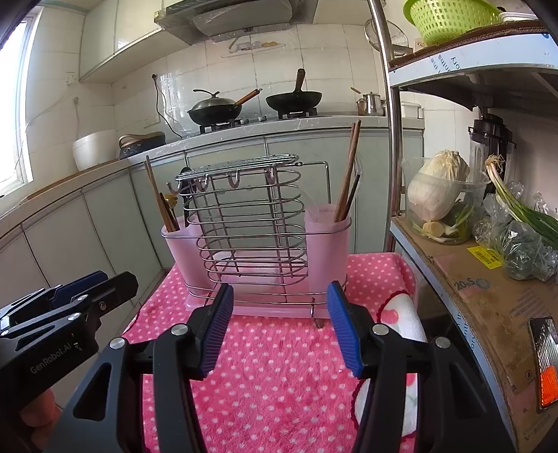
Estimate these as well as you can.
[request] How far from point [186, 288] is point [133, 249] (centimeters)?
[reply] Somewhere around 85.6 cm.
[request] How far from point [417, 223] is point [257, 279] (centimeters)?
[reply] Somewhere around 38.7 cm.
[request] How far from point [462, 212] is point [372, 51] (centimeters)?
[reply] Somewhere around 145.6 cm.
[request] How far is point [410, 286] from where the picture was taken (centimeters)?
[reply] Looks like 36.8 cm.
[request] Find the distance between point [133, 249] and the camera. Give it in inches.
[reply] 40.4 in from the camera.
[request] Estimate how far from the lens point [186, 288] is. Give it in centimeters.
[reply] Around 42.3 cm.
